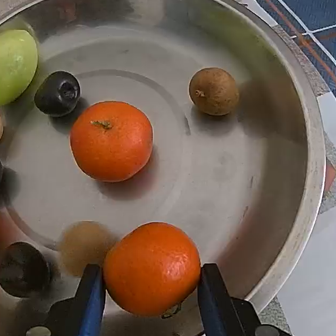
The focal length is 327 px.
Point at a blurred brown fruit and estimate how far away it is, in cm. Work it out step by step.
Position in the image: (87, 247)
Edge pixels: (67, 273), (98, 223)
Size in pixels = sqrt((98 - 67)^2 + (273 - 223)^2) = 59 px
True size ≈ 3.0 cm
Distance = focal length * true size / size in pixels = 327 * 3.0 / 59 = 16.6 cm
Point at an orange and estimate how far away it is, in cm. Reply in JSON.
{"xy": [153, 269], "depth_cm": 10.4}
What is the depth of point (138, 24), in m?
0.20
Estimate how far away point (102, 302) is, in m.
0.11
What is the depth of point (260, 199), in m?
0.15
